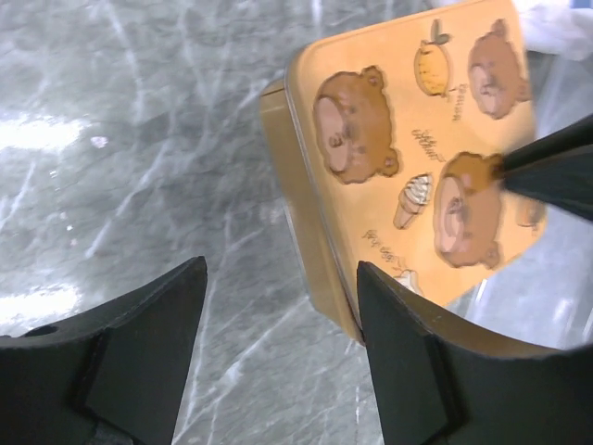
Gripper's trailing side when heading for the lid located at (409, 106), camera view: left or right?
left
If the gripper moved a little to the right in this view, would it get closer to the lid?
yes
